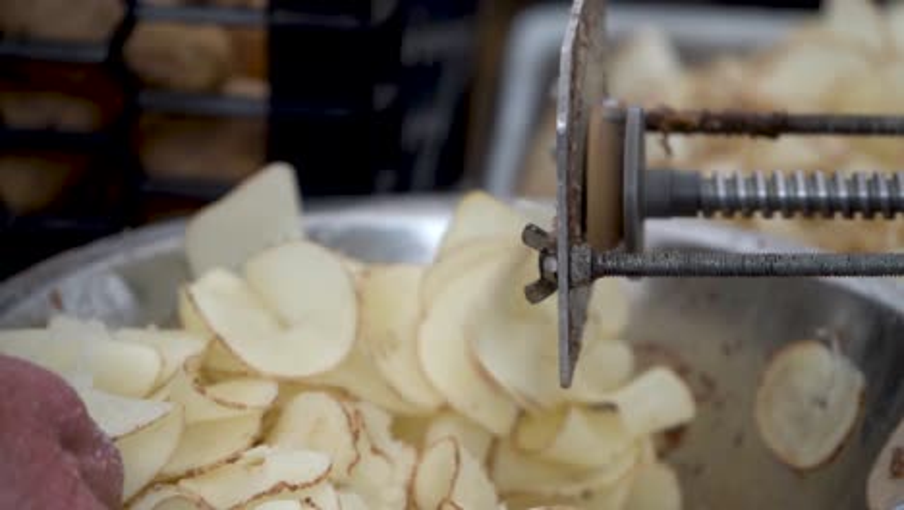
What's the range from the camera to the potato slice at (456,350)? Around 0.886m
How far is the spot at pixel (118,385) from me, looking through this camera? Around 0.825m
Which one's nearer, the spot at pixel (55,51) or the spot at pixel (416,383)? The spot at pixel (416,383)
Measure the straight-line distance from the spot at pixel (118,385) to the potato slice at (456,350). Around 0.143m
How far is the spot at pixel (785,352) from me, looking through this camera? Around 0.945m
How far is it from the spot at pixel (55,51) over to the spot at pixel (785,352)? Around 0.374m
